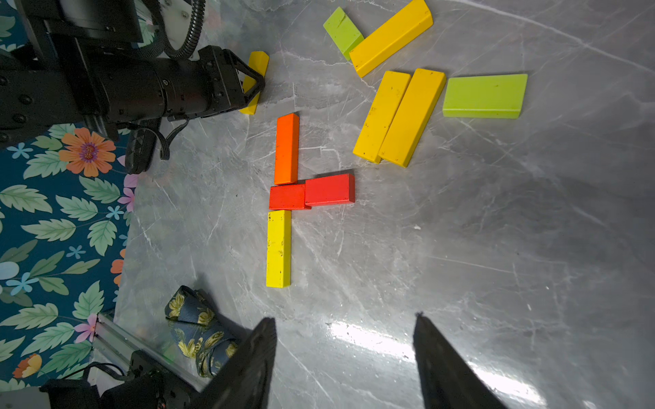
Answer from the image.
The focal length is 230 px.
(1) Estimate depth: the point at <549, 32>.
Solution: About 0.192 meters
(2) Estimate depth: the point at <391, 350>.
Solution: About 0.221 meters
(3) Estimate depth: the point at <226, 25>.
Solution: About 0.442 meters
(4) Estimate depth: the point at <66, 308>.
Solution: About 0.529 meters
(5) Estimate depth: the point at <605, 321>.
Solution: About 0.156 meters
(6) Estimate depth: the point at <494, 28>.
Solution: About 0.213 meters
